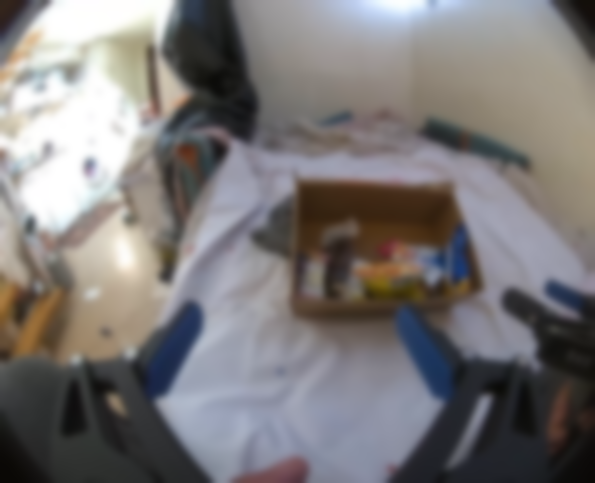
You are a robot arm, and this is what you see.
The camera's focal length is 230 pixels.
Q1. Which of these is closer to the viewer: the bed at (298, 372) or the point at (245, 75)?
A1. the bed at (298, 372)

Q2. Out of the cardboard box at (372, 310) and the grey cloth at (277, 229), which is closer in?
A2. the cardboard box

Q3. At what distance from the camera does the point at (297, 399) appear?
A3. 224 mm

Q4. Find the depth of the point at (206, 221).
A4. 503 mm

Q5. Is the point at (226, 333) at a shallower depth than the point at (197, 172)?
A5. yes

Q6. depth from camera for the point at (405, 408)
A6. 198 mm

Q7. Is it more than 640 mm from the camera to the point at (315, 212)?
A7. no

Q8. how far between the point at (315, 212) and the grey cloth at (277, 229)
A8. 94 mm

